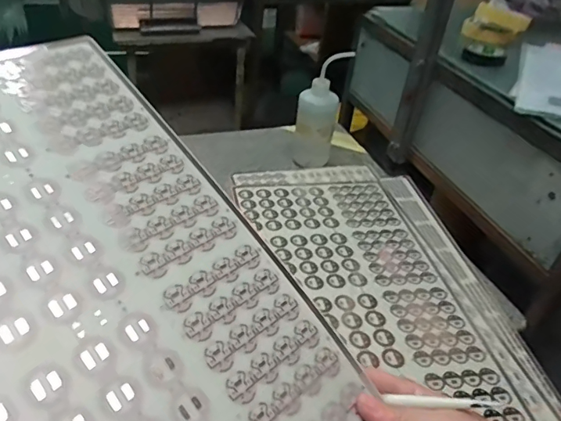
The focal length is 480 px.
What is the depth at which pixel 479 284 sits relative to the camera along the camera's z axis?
681 millimetres

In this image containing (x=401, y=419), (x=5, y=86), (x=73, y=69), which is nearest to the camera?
(x=401, y=419)

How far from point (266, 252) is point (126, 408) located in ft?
0.485

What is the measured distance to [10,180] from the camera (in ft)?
0.710

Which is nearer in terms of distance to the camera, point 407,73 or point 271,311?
point 271,311

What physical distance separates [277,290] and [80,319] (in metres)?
0.135

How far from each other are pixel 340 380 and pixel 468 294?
370 mm

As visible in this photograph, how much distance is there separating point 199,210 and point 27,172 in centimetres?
12.6

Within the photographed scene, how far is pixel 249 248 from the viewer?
35.9 centimetres

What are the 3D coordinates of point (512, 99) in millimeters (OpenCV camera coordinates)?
(305, -146, 657)

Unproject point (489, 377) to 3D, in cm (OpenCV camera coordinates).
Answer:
(22.4, 18.0, 53.6)

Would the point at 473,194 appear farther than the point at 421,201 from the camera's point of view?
No

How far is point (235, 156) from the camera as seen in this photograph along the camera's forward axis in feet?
3.110

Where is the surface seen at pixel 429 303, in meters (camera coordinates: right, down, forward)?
(0.186, 0.116, 0.615)

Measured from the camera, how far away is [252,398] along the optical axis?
298 millimetres

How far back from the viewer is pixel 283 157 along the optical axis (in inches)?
37.87

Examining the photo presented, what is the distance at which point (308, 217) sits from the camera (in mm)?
733

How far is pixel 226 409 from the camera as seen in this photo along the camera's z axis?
287 millimetres

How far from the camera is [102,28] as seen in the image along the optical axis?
1448 mm

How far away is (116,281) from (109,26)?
1367mm

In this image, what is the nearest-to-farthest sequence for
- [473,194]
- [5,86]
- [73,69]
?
[5,86] → [73,69] → [473,194]

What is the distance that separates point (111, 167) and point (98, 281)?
0.316 ft

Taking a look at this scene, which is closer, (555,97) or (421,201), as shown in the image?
(555,97)
